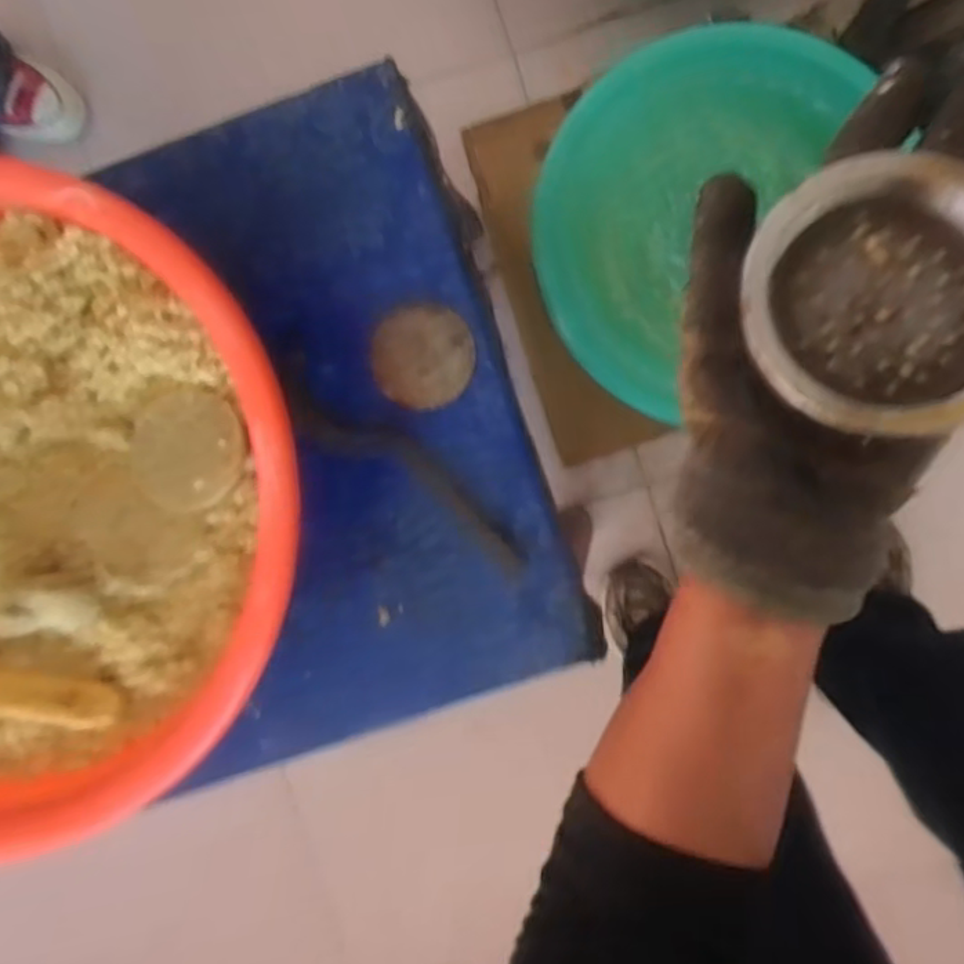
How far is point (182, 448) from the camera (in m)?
0.50
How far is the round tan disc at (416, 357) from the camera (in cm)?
62.7
